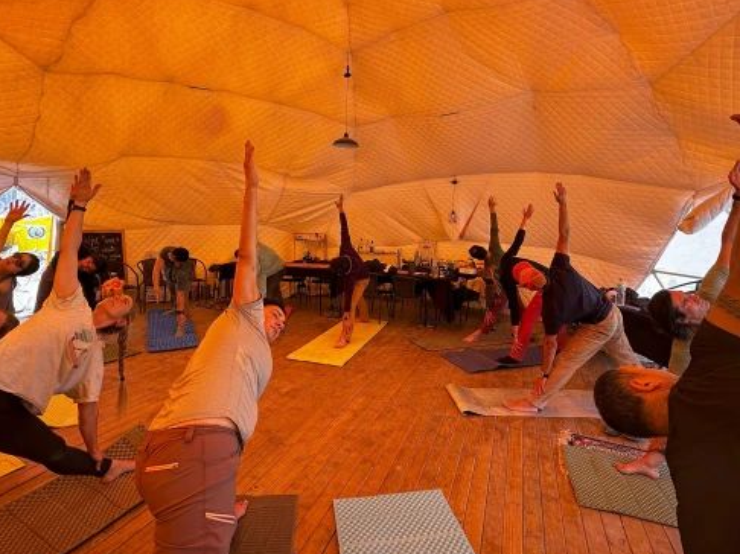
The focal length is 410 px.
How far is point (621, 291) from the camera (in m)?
5.43
